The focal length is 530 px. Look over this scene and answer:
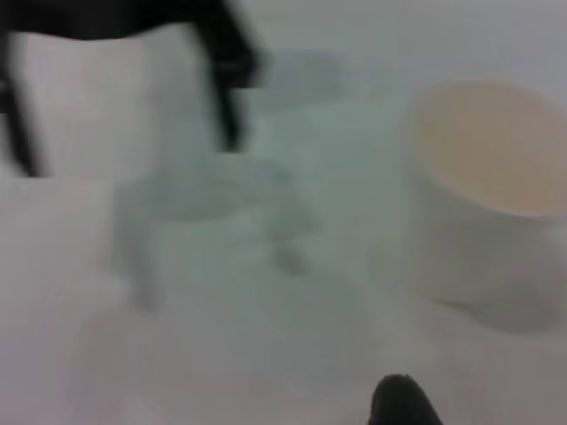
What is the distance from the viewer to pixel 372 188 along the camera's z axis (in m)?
0.309

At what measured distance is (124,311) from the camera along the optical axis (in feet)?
0.829

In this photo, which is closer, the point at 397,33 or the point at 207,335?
the point at 207,335

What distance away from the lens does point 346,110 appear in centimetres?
34.8

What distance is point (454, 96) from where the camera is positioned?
0.229 metres

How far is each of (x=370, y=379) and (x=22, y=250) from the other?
0.591 feet

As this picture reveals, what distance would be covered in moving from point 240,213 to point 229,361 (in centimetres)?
8.3

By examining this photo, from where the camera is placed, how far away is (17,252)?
26.8 cm

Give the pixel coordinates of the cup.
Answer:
[486,191]

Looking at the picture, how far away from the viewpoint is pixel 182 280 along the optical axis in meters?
0.264

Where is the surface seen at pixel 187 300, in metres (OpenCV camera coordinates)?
(-0.049, 0.042, 0.258)

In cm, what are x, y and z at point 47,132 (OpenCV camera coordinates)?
(-14.2, -4.8, 31.8)

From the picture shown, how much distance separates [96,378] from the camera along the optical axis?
0.233 metres

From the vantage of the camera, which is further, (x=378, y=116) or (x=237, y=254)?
(x=378, y=116)

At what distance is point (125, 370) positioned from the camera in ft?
0.773

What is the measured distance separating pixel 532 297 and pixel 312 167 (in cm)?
13.6

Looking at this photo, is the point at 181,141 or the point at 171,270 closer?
the point at 171,270

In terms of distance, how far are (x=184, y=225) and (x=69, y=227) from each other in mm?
58
